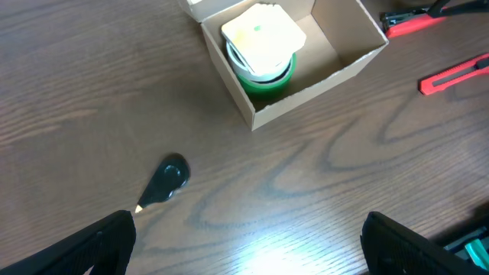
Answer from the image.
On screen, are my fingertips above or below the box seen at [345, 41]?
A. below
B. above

A. below

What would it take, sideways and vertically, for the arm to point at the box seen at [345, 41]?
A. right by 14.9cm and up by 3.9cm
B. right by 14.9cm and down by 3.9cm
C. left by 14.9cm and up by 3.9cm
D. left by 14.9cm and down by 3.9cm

A. right by 14.9cm and up by 3.9cm

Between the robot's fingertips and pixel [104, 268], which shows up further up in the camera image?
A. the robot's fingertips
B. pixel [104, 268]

A. the robot's fingertips

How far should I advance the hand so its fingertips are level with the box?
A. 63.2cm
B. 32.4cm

B. 32.4cm

